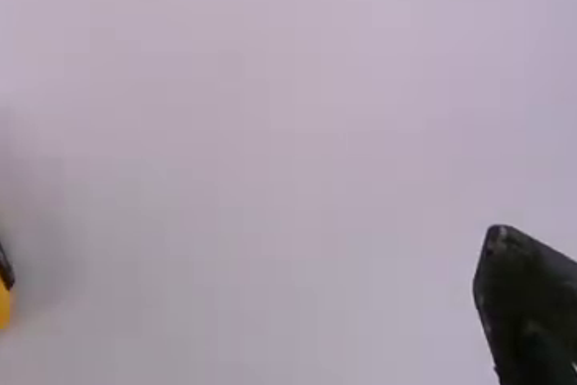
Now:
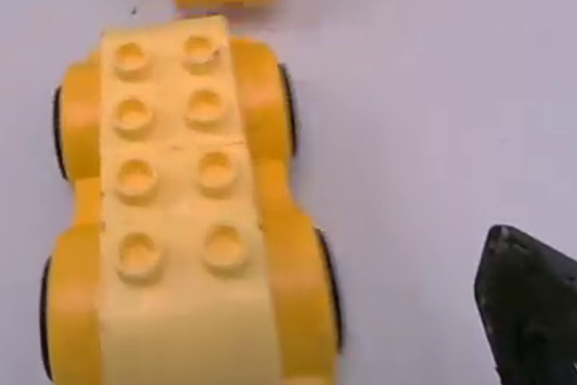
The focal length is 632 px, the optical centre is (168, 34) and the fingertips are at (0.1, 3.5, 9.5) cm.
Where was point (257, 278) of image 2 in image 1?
out of view
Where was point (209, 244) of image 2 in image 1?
out of view
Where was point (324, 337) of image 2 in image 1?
[3, 300]
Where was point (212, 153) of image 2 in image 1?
out of view
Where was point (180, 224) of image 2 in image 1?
out of view
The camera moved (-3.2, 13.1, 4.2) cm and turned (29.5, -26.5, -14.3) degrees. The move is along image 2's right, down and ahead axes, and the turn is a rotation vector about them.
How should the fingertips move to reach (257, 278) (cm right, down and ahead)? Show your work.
Same point in image 1: out of view, so can't triangulate
Depth ≈ 11.4 cm
Right of the camera = (x − centre x) × depth ÷ focal length = (257 − 168) × 11.4 ÷ 632 = 1.6 cm
Down from the camera = (y − centre y) × depth ÷ focal length = (278 − 34) × 11.4 ÷ 632 = 4.4 cm
From the fingertips = (right, down, depth) − fingertips = (1.6, 4.4, 11.4) − (0.1, 3.5, 9.5) = (1.5, 0.9, 1.9) cm
Between the fingers? maybe
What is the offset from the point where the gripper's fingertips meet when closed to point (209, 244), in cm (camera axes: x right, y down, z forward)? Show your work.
Same point in image 1: out of view, so can't triangulate
Depth ≈ 11.8 cm
Right of the camera = (x − centre x) × depth ÷ focal length = (209 − 168) × 11.8 ÷ 632 = 0.8 cm
Down from the camera = (y − centre y) × depth ÷ focal length = (244 − 34) × 11.8 ÷ 632 = 3.9 cm
From the fingertips = (right, down, depth) − fingertips = (0.8, 3.9, 11.8) − (0.1, 3.5, 9.5) = (0.7, 0.4, 2.3) cm
Between the fingers? no
